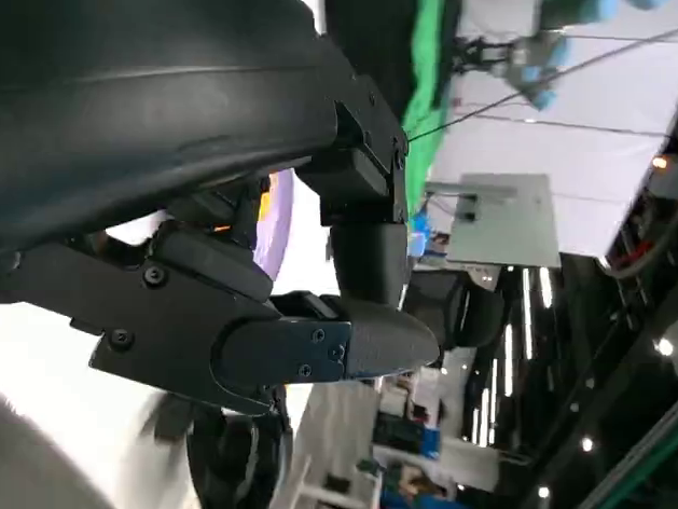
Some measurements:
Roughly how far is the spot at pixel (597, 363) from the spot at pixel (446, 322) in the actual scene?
Roughly 3.1 metres in a straight line.
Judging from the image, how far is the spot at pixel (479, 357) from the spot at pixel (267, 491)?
Roughly 6.0 metres in a straight line.
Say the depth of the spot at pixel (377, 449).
Looks like 5.5 metres.
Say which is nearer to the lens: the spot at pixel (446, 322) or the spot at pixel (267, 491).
The spot at pixel (267, 491), by the look of it.
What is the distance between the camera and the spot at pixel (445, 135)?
2.3 metres, roughly.
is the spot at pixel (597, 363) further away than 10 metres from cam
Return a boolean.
false
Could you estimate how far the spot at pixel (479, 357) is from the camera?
Approximately 5.9 metres.
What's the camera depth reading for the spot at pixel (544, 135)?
About 2.1 metres from the camera.
